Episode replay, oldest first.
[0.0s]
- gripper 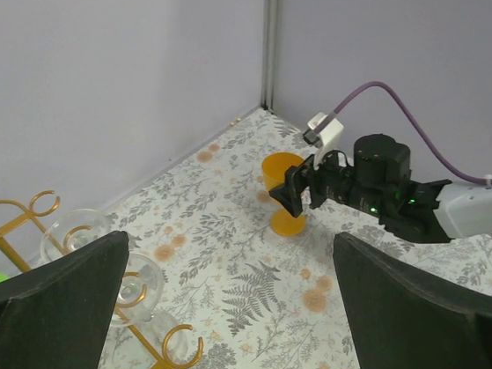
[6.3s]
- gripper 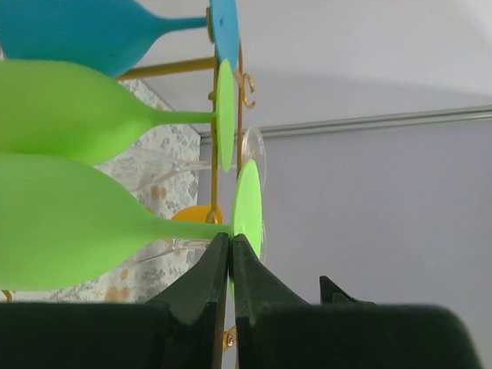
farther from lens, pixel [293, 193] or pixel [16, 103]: pixel [293, 193]
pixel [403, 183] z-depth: 94.8 cm
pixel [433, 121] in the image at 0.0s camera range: 74.9 cm
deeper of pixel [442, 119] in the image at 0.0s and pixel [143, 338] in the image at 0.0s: pixel [442, 119] in the image at 0.0s
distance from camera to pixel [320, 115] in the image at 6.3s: 98.9 cm
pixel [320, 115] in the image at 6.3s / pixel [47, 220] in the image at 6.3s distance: 93.1 cm
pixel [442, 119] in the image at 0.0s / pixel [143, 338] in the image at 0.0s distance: 72.7 cm
